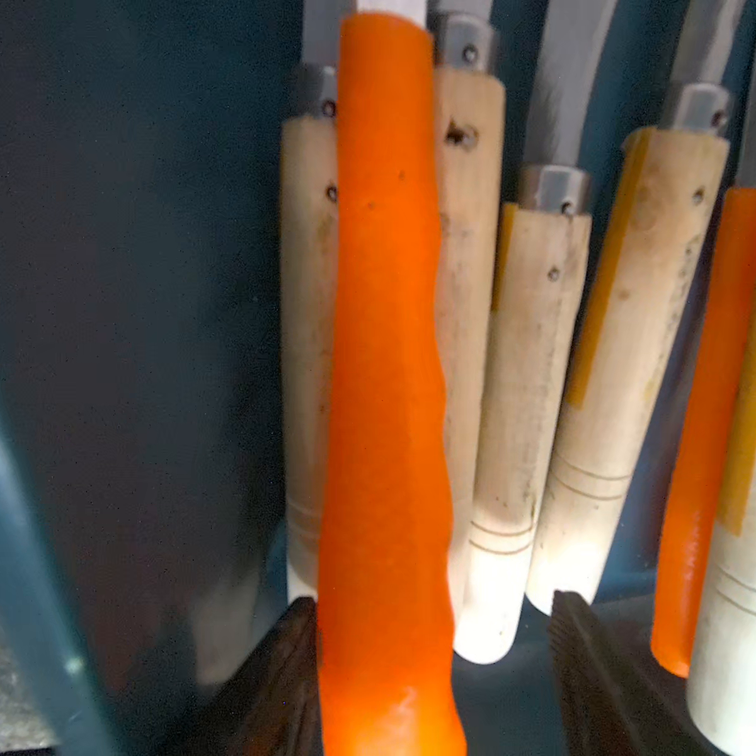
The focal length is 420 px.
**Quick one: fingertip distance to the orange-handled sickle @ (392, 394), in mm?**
Distance is 54 millimetres.

